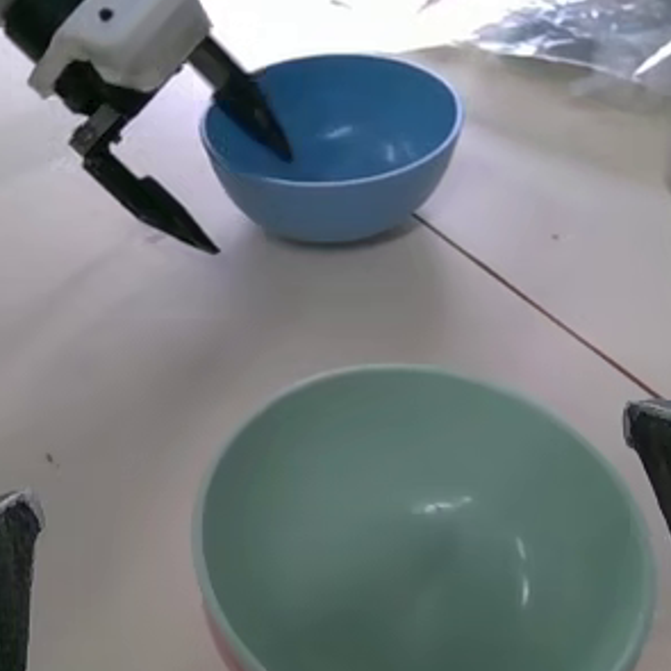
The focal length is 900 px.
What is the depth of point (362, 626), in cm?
28.6
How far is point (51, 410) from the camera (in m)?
0.389
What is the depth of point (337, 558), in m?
0.297
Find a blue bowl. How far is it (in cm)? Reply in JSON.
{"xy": [374, 121], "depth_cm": 50.4}
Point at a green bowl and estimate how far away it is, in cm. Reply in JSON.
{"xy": [426, 565], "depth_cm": 29.4}
